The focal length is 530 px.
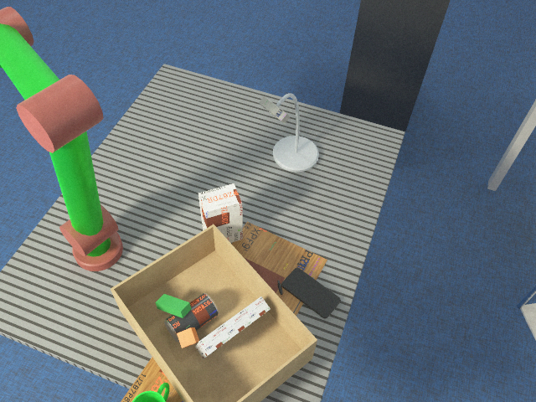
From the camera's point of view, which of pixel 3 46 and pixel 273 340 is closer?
pixel 3 46

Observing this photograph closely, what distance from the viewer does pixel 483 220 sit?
8.410ft

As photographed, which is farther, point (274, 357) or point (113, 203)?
point (113, 203)

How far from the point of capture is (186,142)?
5.568 ft

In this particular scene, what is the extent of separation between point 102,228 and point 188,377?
426 millimetres

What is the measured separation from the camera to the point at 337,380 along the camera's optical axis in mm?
2079

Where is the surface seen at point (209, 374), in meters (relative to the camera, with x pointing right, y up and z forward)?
(-0.138, -0.412, 1.249)

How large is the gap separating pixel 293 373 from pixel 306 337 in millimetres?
102

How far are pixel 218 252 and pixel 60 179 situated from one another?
49.8 cm

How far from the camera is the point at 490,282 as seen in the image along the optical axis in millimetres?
2360

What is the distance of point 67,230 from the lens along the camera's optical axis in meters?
1.293

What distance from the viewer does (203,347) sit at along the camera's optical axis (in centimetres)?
119.0

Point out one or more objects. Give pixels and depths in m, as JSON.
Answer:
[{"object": "block", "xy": [188, 337], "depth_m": 1.193}]

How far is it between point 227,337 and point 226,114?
0.835 metres

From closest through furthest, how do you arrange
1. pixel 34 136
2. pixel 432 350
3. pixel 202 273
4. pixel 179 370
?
1. pixel 34 136
2. pixel 179 370
3. pixel 202 273
4. pixel 432 350

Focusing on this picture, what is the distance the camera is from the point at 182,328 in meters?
1.253

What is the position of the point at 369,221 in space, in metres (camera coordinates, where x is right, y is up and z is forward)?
(0.296, -0.060, 1.534)

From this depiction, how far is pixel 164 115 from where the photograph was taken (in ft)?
5.796
